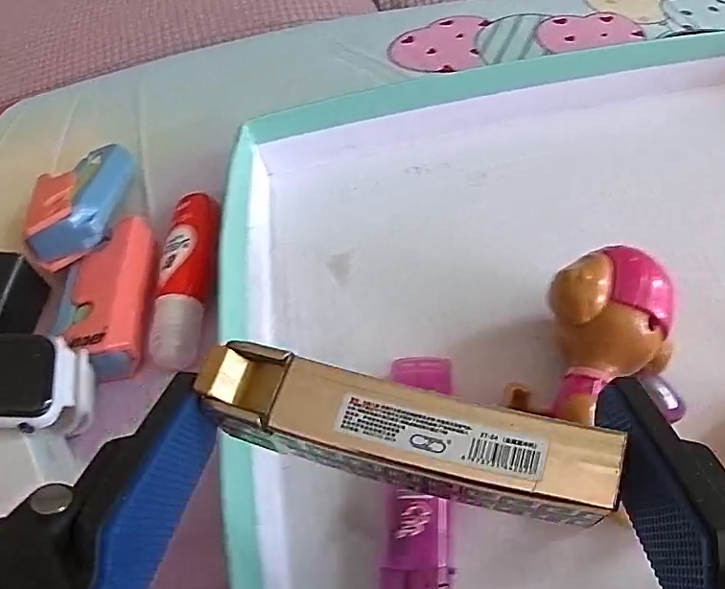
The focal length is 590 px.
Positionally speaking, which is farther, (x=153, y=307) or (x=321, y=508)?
(x=153, y=307)

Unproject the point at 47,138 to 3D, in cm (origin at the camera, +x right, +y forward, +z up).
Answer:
(-19.4, 31.5, 8.9)

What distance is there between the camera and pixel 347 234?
0.23 meters

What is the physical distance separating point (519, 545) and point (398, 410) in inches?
3.23

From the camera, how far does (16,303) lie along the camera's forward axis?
220mm

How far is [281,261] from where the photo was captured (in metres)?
0.23

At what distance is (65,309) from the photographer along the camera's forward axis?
0.714 feet

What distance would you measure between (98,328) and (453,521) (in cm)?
14.0

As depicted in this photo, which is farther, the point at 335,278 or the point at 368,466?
the point at 335,278

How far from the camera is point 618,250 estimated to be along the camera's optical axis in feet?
0.52

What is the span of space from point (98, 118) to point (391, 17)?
0.625 ft

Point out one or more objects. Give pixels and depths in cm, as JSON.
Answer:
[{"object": "pink helmet", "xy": [647, 284], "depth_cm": 15.1}, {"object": "teal-rimmed shallow cardboard tray", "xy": [237, 310], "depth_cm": 19.3}, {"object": "orange-and-blue plastic stapler", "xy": [82, 207], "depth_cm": 22.2}, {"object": "magenta plastic lighter", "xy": [418, 551], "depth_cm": 15.1}, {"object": "white square-faced smartwatch", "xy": [23, 388], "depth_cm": 17.2}, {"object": "orange rectangular case", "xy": [118, 302], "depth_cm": 21.2}]

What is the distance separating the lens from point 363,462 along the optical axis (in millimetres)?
103

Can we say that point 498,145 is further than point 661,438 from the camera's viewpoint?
Yes

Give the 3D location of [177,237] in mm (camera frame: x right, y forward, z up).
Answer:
(-73, 225, 21)

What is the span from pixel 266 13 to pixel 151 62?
0.338 ft

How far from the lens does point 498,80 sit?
232 mm

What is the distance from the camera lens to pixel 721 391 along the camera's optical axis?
0.16 meters
